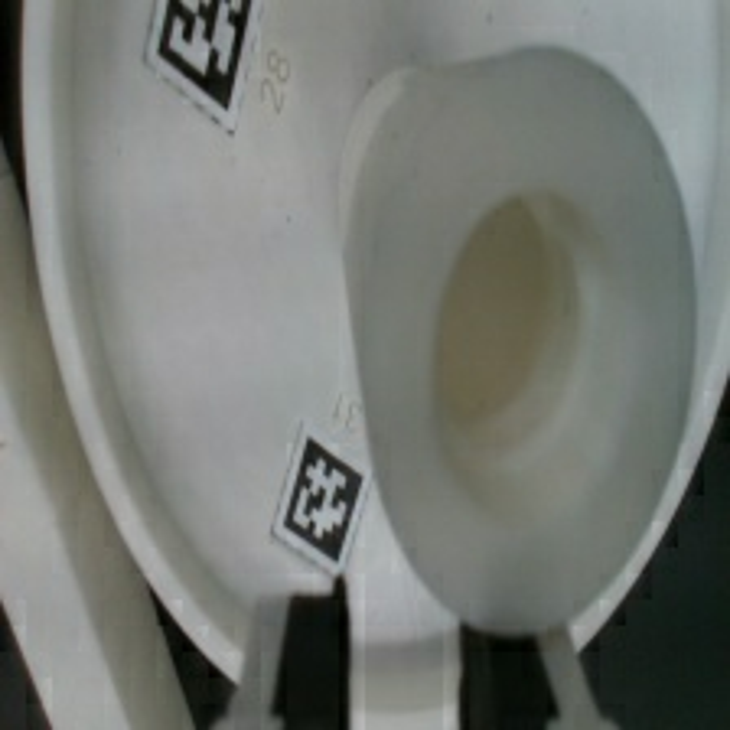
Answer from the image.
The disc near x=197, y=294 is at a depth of 16.3 cm.
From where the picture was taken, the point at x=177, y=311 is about 16.3 cm away.
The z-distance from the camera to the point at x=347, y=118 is 15.8 cm.
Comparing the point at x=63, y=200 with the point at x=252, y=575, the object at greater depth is the point at x=252, y=575.
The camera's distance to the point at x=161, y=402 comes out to 16.8 cm.
